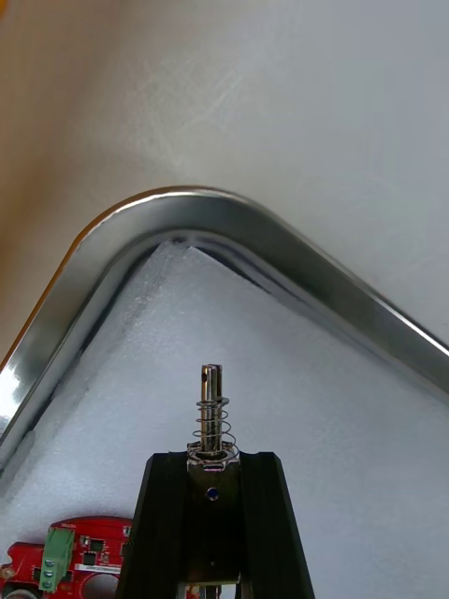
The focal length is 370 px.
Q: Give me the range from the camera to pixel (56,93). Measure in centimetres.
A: 11.7 centimeters
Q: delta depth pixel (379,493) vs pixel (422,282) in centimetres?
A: 2.4 centimeters
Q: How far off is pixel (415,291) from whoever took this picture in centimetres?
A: 14.1 centimeters
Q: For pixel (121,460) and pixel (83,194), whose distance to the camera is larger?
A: pixel (121,460)
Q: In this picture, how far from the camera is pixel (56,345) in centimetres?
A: 10.8 centimeters
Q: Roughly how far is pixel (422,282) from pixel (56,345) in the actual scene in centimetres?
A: 13.1 centimeters
